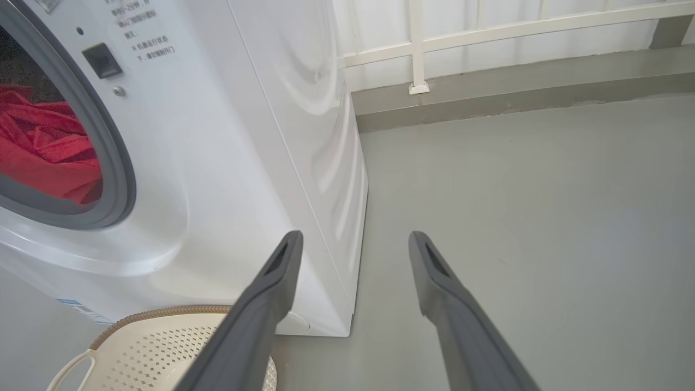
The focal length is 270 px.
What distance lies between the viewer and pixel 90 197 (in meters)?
0.32

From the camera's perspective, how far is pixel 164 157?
0.24 meters

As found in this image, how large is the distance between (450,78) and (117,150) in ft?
3.92

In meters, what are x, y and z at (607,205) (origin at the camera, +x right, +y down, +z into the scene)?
(0.534, 0.020, 0.532)

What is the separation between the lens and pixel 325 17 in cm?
47.4

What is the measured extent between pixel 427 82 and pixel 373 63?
0.24 meters

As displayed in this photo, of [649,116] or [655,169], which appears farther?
[649,116]

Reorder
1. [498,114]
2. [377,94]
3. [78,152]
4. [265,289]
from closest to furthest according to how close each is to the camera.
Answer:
1. [265,289]
2. [78,152]
3. [498,114]
4. [377,94]

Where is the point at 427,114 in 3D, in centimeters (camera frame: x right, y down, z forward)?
(29.7, -29.4, 101.3)

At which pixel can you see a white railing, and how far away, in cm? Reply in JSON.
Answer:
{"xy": [489, 37], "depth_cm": 101.5}

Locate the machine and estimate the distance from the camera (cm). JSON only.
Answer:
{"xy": [243, 163], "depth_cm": 22.4}

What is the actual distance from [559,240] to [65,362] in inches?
42.26

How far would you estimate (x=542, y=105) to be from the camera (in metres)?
0.90

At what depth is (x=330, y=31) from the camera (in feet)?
1.64

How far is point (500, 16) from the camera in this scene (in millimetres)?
989

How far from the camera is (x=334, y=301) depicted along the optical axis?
377mm

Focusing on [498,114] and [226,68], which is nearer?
[226,68]

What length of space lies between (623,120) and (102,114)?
1132 mm

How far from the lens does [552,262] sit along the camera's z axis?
0.47 m
